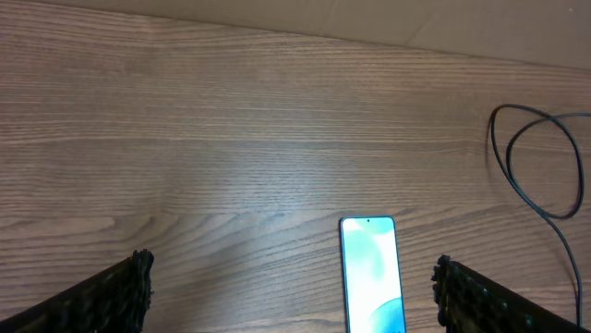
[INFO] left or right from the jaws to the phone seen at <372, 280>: Right
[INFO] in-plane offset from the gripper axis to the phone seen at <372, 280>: 3.7 in to the right, 8.5 in down
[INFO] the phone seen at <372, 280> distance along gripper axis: 7.9 in
